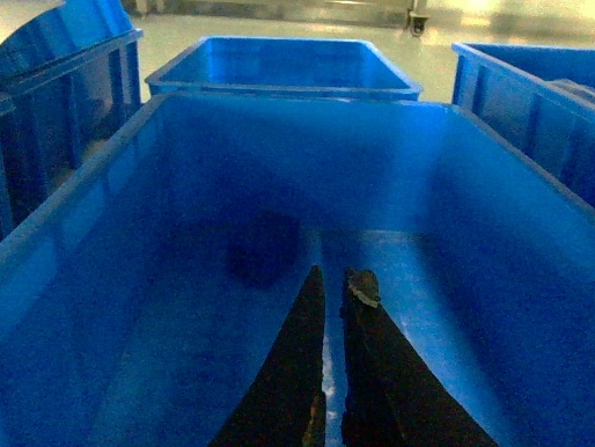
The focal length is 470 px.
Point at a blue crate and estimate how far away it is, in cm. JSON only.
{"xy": [239, 65], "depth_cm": 89.9}
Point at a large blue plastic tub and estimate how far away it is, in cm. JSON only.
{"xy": [544, 96], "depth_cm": 56.8}
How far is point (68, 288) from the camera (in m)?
0.25
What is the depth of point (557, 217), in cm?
29.8
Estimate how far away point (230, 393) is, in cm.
33.6
